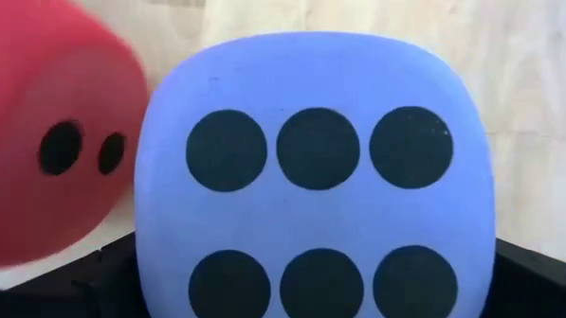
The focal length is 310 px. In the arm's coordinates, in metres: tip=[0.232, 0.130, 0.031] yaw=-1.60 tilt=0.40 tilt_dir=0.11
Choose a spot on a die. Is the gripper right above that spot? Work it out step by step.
Die: pixel (155, 274)
Spot straight below the gripper: (299, 225)
Offset right in the image: about -0.032 m
Offset up in the image: about -0.005 m
Image right, in the arm's axes = (cos(yaw), sin(yaw)) = (cos(-1.60), sin(-1.60)) = (-0.029, -1.000)
Image up, in the arm's axes = (-sin(yaw), cos(yaw)) = (1.000, -0.029)
Move = offset right * image right + offset up * image up = -0.032 * (-0.029, -1.000) + (-0.005) * (1.000, -0.029) = (-0.004, 0.032) m
Goal = tip + move = (0.232, 0.130) + (-0.004, 0.032) = (0.228, 0.162) m
Distance to move = sqrt((-0.004)^2 + 0.032^2) = 0.032 m
Lined up (within 0.02 m)? 0.032 >= 0.02, so no
